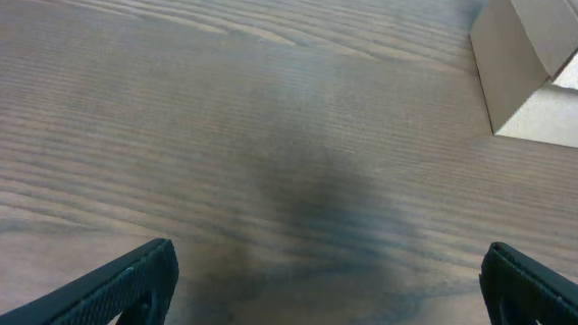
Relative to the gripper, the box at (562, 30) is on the right.
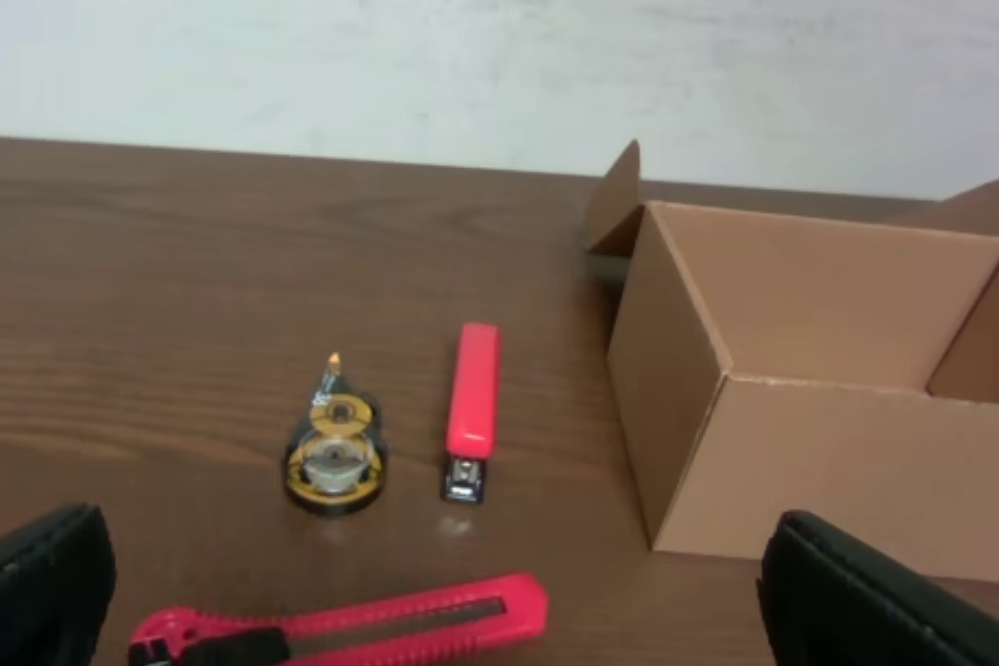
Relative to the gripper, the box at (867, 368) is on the right.
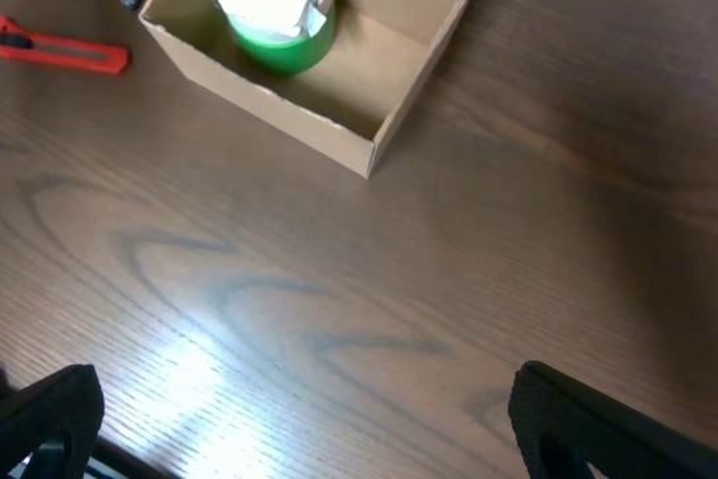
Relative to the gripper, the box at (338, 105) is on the right.
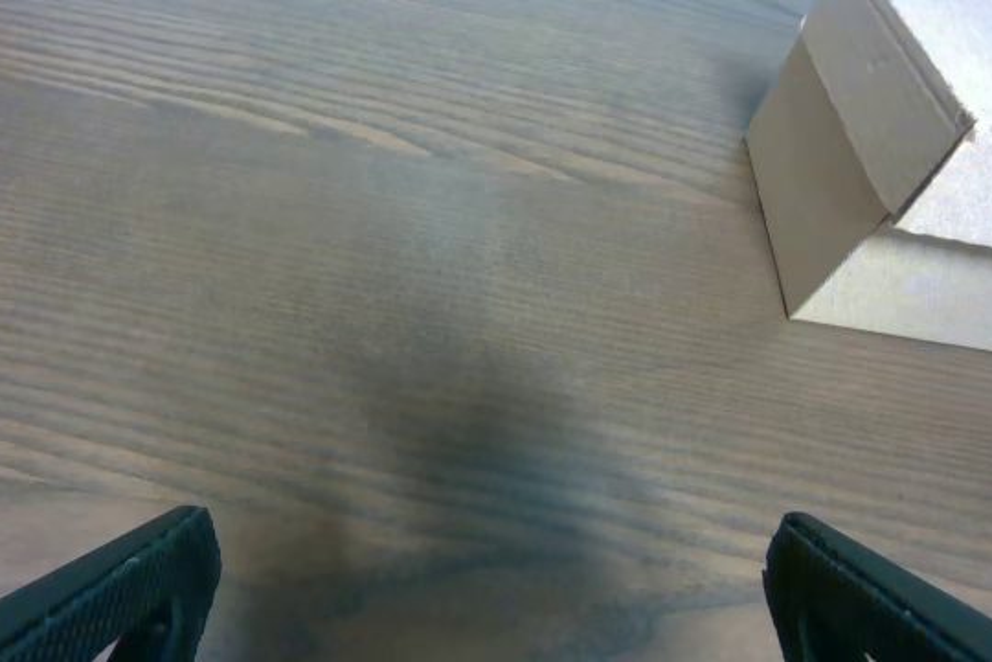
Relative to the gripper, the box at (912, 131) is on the right.
